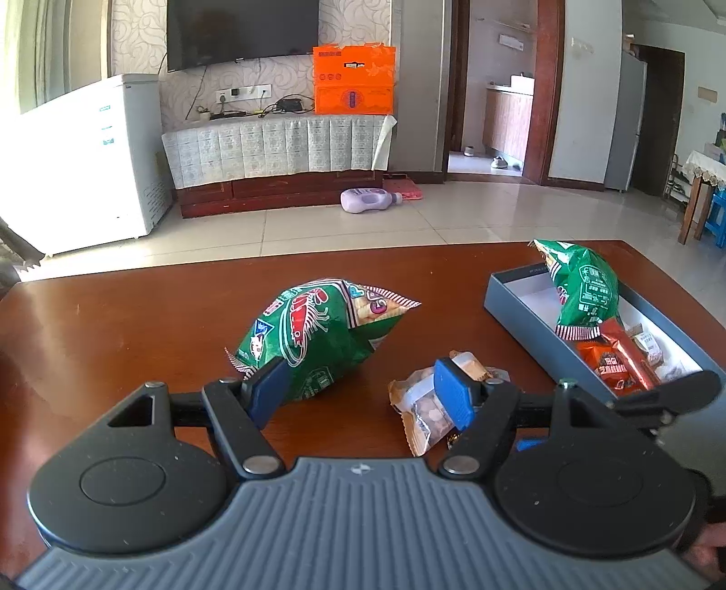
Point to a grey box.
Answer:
(512, 290)

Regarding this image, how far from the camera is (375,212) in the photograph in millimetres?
1802

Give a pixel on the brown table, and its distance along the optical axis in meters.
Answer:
(135,317), 0.328 meters

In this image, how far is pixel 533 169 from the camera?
255.4cm

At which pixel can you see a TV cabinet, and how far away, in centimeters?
(277, 150), 163.3 centimeters

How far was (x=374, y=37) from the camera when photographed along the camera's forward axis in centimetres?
172.2

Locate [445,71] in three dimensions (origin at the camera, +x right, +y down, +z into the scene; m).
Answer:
(0.541, -1.408, 1.870)

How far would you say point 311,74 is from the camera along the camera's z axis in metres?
1.798

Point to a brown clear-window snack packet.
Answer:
(421,408)

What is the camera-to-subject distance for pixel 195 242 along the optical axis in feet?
4.909

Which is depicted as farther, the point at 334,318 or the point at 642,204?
the point at 642,204

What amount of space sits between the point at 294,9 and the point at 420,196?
1416 mm

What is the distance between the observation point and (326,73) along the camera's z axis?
1459mm

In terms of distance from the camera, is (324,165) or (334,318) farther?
(324,165)

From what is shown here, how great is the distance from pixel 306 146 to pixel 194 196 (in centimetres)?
68.0

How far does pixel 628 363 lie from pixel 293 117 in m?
1.751

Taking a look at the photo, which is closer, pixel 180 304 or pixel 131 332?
pixel 131 332

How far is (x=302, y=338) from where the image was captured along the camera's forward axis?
215 millimetres

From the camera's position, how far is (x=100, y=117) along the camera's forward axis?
110.5 cm

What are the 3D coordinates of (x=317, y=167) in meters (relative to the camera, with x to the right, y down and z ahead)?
(-0.243, -0.633, 1.732)

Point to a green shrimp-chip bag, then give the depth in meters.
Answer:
(317,333), 0.220 meters

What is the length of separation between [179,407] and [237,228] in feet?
5.491

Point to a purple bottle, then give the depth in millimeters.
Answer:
(367, 199), 1739 millimeters
